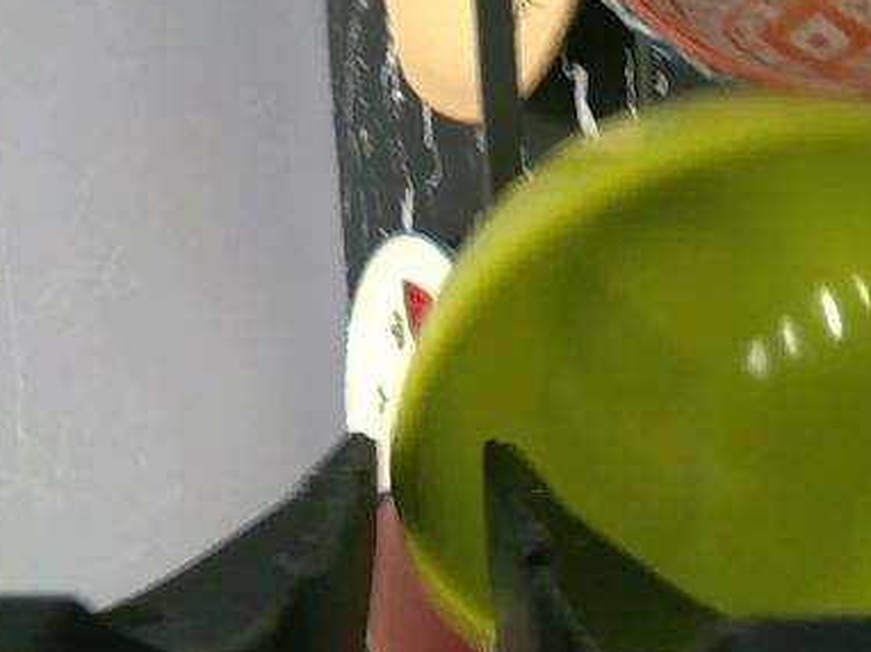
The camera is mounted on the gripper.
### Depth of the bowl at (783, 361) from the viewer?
About 150 mm

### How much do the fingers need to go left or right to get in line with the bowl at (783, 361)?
Right by 59 mm

